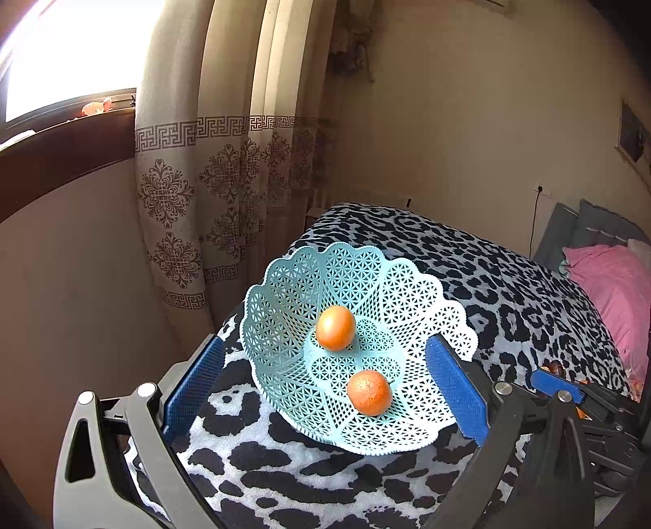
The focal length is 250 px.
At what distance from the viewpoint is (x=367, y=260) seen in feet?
0.917

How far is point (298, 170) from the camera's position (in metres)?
1.218

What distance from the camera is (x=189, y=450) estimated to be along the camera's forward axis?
0.404 ft

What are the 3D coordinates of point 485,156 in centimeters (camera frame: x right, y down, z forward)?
(105.1, -71.6, 125.6)

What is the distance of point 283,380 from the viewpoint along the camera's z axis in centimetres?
17.9

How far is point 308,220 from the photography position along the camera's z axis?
1.611m

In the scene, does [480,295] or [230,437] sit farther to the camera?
[480,295]

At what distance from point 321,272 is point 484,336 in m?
0.230

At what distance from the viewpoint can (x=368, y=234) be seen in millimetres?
420

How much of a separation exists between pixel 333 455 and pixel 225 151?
58.8cm

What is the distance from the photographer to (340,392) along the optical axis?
197 millimetres

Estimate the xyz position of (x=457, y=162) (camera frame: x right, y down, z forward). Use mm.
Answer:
(867, -675, 1343)

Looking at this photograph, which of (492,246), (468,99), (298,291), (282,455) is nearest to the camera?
(282,455)

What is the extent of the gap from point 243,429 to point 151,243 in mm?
499

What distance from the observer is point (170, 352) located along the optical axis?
0.643 m

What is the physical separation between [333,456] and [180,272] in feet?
1.700

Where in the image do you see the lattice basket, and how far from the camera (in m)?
(285,293), 0.235 m

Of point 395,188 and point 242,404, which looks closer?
point 242,404
